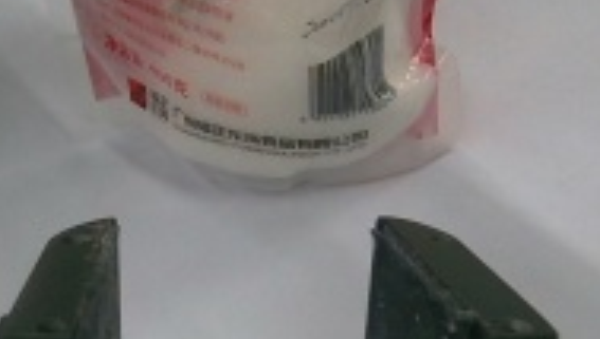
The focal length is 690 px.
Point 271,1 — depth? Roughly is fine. Maybe 0.16 m.
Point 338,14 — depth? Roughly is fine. Maybe 0.16 m.
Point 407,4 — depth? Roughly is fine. Maybe 0.18 m.
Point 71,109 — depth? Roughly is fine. Maybe 0.26 m.
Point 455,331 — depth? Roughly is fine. Maybe 0.08 m.
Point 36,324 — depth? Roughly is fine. Maybe 0.07 m.
